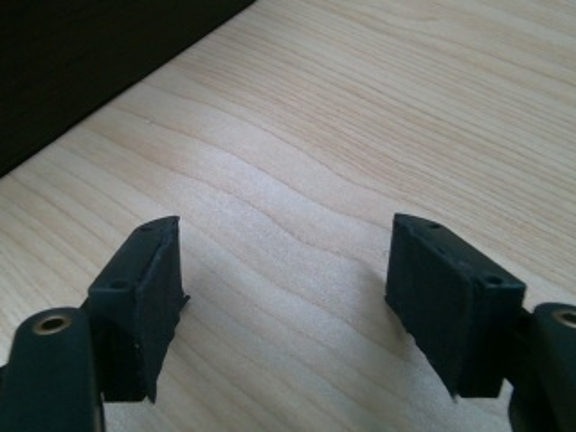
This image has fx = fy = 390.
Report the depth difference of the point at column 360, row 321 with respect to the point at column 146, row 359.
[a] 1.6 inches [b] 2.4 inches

a

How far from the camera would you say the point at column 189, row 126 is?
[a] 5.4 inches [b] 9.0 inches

a

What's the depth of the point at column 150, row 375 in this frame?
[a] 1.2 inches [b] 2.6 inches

b

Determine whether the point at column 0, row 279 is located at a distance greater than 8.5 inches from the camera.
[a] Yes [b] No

b

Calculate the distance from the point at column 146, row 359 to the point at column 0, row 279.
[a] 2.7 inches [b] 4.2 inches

a

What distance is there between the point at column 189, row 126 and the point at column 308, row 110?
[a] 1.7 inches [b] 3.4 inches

a

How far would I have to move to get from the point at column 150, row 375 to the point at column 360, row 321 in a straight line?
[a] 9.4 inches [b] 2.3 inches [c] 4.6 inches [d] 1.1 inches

b

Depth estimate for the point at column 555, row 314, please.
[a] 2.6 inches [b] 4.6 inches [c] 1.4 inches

a

